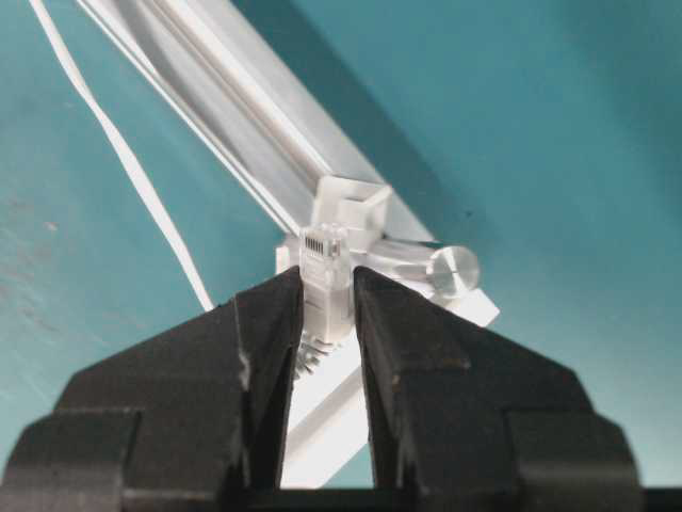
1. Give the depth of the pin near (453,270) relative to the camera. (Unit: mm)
about 171 millimetres
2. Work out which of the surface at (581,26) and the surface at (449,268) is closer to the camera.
the surface at (449,268)
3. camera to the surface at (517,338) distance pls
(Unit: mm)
about 244 millimetres
